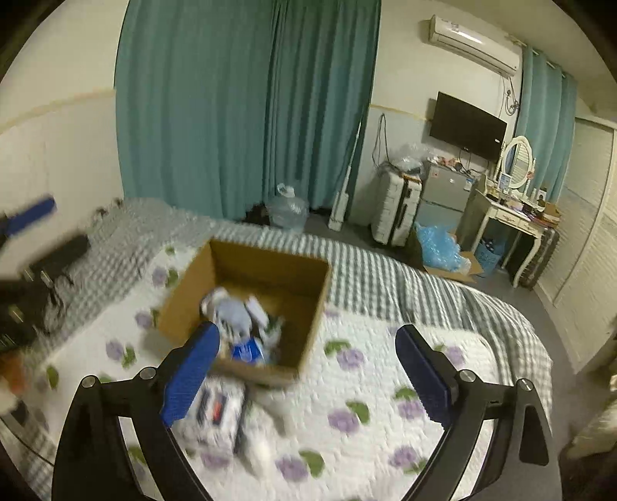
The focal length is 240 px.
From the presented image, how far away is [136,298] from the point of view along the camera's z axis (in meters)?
0.41

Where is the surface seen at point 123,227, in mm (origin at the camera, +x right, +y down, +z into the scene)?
(-518, -86, 515)

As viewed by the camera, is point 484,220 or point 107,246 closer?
point 107,246

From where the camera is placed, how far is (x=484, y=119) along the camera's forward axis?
137.2cm

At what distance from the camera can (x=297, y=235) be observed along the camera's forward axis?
0.64m

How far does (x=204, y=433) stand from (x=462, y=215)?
6.699 ft

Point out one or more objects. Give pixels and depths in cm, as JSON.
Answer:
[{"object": "floral quilt", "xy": [366, 405], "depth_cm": 31.5}, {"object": "socks", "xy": [235, 310], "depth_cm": 33.9}]

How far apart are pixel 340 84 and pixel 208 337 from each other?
2.27 m

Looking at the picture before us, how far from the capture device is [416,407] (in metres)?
0.30

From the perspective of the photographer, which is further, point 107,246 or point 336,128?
point 336,128

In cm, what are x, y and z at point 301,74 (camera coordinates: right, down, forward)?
(-6.2, -166.6, 168.3)

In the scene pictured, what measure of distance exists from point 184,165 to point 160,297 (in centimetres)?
103.0

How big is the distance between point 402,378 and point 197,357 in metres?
0.37

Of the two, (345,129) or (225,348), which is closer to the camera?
(225,348)

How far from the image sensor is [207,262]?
402 millimetres

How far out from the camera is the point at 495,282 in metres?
1.71

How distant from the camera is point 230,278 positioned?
0.46 m

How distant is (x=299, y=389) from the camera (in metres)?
0.34
